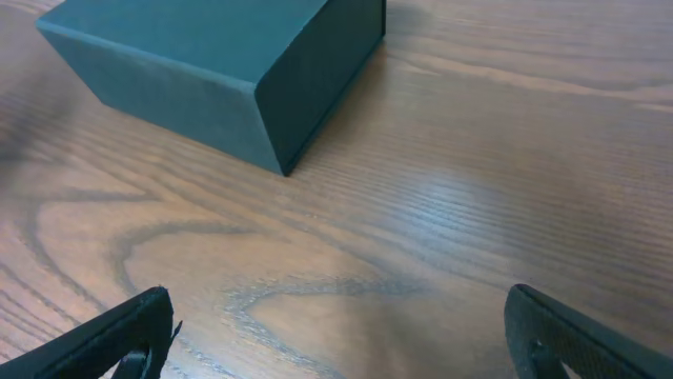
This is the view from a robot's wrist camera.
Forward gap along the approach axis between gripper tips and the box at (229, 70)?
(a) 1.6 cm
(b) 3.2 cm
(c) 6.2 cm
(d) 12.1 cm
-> d
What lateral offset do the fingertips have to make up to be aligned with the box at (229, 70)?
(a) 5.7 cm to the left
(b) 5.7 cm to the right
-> a
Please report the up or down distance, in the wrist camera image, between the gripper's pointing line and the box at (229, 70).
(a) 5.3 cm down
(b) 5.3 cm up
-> b
